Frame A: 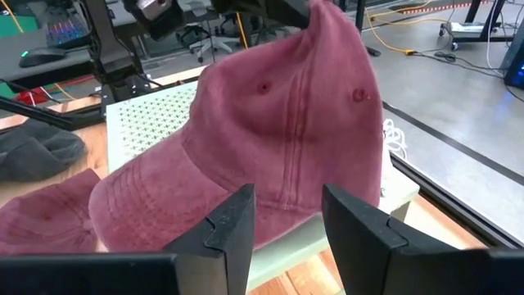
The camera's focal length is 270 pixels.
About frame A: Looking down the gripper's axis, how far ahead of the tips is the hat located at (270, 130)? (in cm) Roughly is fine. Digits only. 7
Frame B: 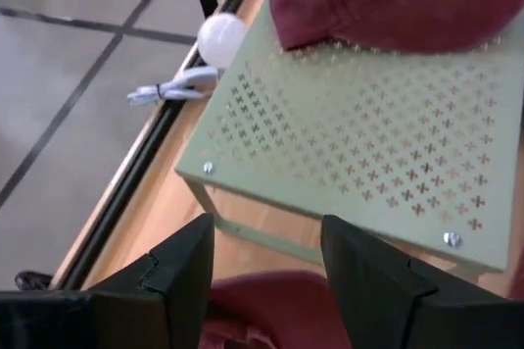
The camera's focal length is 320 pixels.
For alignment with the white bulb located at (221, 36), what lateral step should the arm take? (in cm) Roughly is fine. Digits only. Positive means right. -3
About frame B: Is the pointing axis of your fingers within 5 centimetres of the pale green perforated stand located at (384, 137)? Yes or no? no
